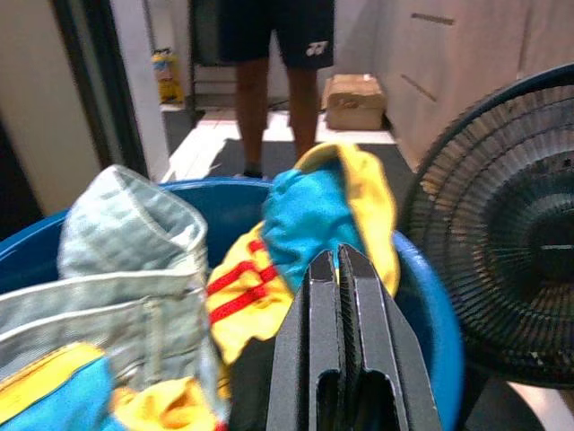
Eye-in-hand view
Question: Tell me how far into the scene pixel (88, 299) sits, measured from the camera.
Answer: 0.222m.

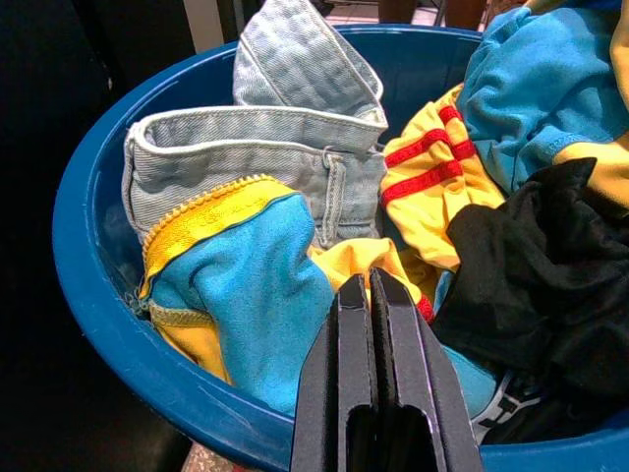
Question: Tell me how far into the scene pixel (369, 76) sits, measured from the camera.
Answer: 0.251m.

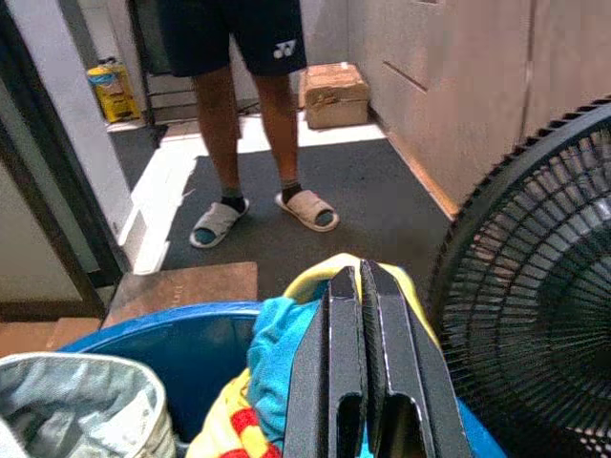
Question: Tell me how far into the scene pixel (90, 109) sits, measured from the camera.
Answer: 1.054m.

